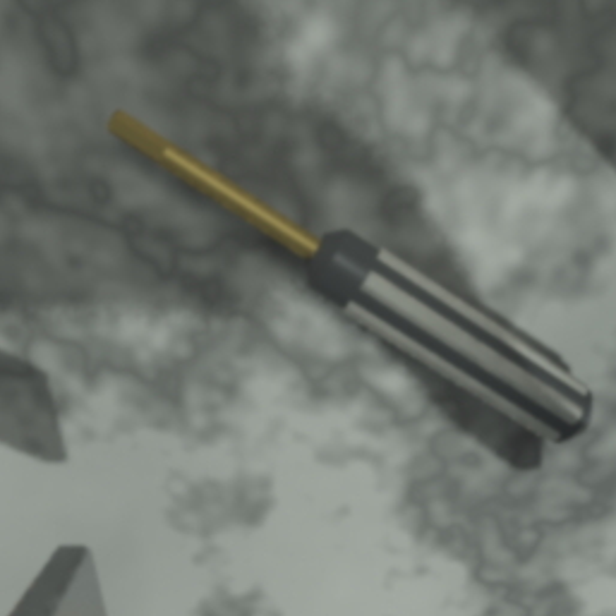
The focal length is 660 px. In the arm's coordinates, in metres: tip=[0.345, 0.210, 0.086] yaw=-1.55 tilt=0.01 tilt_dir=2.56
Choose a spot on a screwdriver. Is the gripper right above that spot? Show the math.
Screwdriver: at (399, 303)
Going straight down, the gripper lands at: (378, 473)
Gap right in the picture ~ 0.003 m
Gap up in the picture ~ 0.049 m
Picture right, in the arm's axes = (cos(yaw), sin(yaw)) = (cos(-1.55), sin(-1.55)) = (0.021, -1.000)
Picture up, in the arm's axes = (-sin(yaw), cos(yaw)) = (1.000, 0.021)
Move = gap right * picture right + gap up * picture up = 0.003 * (0.021, -1.000) + 0.049 * (1.000, 0.021) = (0.049, -0.002) m
Goal = tip + move = (0.345, 0.210) + (0.049, -0.002) = (0.394, 0.208) m
Distance to move = sqrt(0.049**2 + (-0.002)**2) = 0.049 m
Lined up (within 0.02 m)? 0.049 >= 0.02, so no
